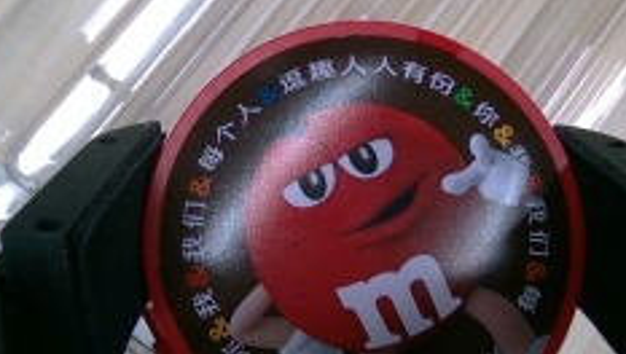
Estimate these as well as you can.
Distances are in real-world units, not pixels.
The estimated distance from point <103, 253> to point <119, 111> is 15.4 cm.
The distance from the camera to point <119, 111> exceeds that to point <482, 189> by 13.5 cm.
As the crow flies, point <221, 138> to point <407, 148> is 2.6 cm.
Along the camera's viewing axis, point <221, 138> is 8.4 cm out.
Point <103, 253> appears at a camera distance of 7.5 cm.
